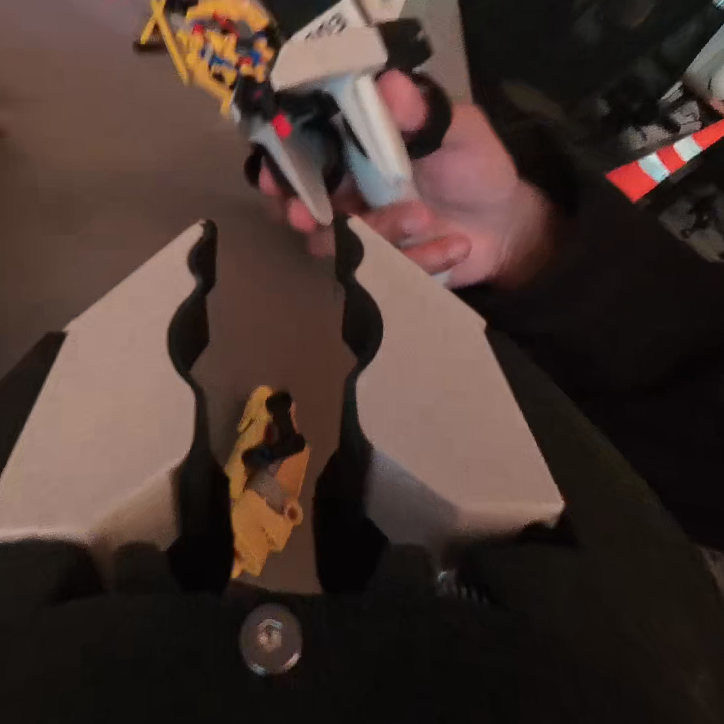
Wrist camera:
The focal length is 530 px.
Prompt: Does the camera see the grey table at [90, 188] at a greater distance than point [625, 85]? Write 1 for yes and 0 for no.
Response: 0

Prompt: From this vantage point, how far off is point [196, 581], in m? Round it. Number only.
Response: 0.18

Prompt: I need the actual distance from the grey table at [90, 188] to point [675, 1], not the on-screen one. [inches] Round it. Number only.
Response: 48

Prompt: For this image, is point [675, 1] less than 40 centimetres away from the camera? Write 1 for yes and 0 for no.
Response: 0

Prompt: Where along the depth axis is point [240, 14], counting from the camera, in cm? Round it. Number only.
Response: 39

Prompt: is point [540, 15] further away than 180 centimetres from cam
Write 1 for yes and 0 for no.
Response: 0

